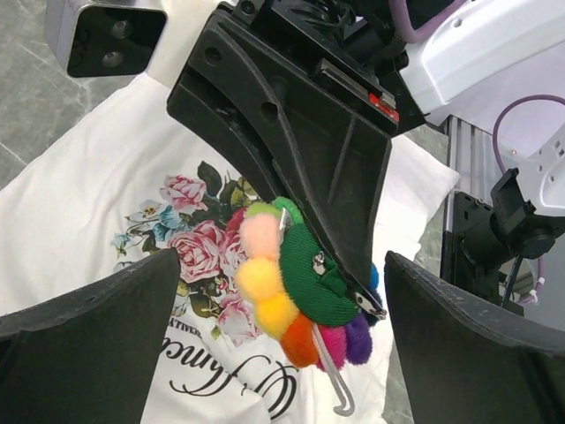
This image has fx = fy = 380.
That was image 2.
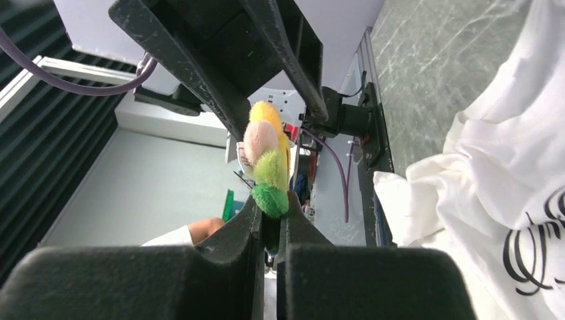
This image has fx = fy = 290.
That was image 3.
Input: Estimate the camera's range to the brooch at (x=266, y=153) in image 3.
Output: approximately 0.105m
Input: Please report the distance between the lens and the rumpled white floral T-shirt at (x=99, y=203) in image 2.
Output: approximately 0.396m
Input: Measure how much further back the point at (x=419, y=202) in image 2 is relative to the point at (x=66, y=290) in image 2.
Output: approximately 0.201m
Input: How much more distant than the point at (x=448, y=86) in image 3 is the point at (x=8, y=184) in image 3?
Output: approximately 2.021m
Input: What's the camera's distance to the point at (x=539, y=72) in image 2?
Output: approximately 0.589m
